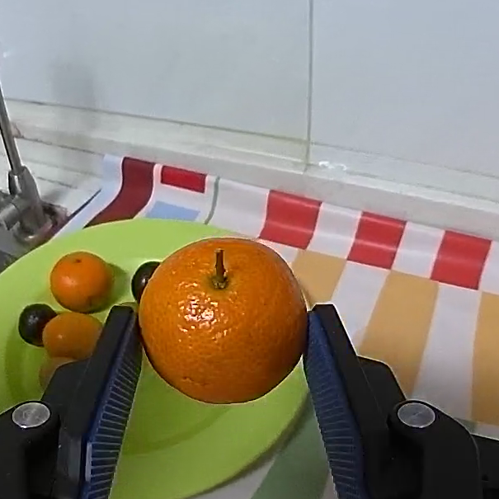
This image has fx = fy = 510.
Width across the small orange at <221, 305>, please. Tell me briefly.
Looks like 1.5 inches.
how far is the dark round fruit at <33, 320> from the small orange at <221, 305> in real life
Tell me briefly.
That's roughly 8.8 inches.
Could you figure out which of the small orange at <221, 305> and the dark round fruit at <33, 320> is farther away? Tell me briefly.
the dark round fruit
